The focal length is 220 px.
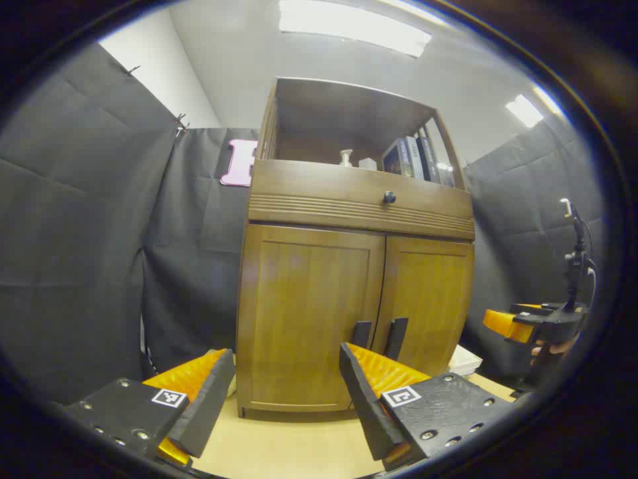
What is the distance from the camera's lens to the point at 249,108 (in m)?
1.965

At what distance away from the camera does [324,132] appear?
2.864 ft

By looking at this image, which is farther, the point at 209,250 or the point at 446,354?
the point at 209,250

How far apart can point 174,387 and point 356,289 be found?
1.318 ft

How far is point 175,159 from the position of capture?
96.1 centimetres

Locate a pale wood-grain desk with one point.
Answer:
[286, 446]

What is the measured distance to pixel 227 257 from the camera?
3.100 feet

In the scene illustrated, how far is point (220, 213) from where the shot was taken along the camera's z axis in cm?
98.7

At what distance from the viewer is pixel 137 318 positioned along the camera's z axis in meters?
0.676

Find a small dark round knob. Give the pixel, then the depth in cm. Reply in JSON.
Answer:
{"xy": [389, 197], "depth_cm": 44.9}

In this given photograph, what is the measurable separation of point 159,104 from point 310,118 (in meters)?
1.029

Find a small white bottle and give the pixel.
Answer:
(346, 158)

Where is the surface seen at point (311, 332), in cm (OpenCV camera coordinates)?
(-1.0, 22.1, 40.9)

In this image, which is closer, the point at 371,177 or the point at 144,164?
the point at 371,177

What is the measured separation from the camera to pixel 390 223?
1.522 feet

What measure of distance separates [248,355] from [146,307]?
0.864 m

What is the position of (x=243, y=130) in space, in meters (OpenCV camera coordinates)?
(-0.462, -0.817, 1.160)

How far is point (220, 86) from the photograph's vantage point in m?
1.564

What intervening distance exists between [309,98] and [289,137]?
0.248 meters

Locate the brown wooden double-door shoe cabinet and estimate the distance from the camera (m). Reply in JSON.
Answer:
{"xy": [355, 266], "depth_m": 0.443}

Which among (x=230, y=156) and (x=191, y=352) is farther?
(x=230, y=156)
